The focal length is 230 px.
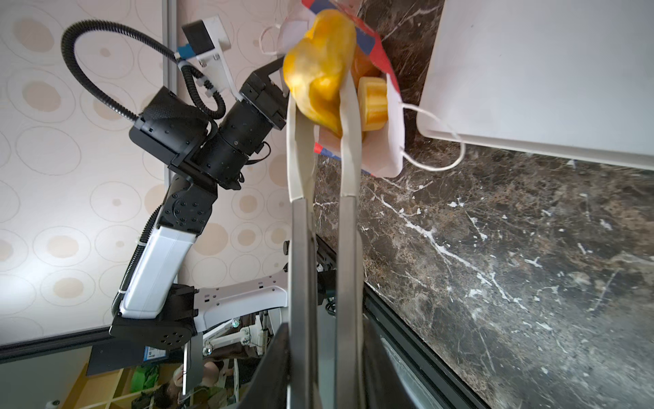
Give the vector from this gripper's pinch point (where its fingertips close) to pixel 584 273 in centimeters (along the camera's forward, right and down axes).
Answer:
(12.4, 24.7, 1.3)

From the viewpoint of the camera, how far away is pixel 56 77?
19.90 inches

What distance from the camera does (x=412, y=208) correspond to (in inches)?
15.93

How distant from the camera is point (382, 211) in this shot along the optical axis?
0.472 m

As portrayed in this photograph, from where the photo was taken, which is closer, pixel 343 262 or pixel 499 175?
pixel 343 262

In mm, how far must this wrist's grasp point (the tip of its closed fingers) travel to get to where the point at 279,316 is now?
934

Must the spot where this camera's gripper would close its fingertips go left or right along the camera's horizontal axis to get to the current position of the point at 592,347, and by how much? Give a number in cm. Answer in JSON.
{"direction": "right", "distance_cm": 24.9}

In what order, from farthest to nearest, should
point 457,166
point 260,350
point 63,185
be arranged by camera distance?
point 260,350 > point 63,185 > point 457,166

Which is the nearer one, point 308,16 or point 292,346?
point 292,346

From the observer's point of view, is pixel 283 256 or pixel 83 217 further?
pixel 283 256

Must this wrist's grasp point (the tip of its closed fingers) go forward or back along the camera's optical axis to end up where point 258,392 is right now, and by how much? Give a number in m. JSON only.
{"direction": "back", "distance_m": 0.034}

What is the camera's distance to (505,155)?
27.8 cm

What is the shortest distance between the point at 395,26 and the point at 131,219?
0.786 m

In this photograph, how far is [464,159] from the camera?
1.058 ft

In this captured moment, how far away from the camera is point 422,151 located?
386 millimetres

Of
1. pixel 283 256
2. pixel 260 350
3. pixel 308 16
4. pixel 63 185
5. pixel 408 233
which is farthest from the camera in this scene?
pixel 260 350

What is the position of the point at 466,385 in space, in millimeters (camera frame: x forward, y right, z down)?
(317, 194, 238)

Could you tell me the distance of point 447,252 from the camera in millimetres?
344

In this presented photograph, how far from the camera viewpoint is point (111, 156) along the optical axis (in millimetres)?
576

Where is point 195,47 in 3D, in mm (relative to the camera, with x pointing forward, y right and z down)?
(272, -157, -173)

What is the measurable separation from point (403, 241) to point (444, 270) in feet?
0.289

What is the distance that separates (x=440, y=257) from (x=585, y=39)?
273 mm

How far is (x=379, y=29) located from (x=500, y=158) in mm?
374

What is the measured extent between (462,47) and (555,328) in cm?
34.0

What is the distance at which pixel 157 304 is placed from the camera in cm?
35.8

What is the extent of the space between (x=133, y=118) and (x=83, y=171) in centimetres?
48.0

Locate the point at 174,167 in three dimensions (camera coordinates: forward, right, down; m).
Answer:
(0.289, -0.193, -0.042)
